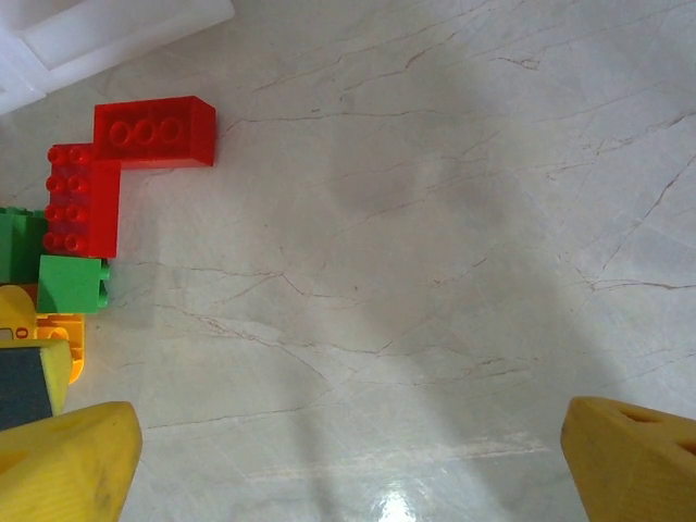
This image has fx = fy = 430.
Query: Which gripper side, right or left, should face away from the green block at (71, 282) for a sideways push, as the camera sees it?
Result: right
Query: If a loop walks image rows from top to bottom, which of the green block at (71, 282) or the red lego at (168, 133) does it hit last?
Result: the green block
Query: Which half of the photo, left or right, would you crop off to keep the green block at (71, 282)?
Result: right
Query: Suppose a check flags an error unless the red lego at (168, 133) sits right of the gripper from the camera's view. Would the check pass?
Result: no
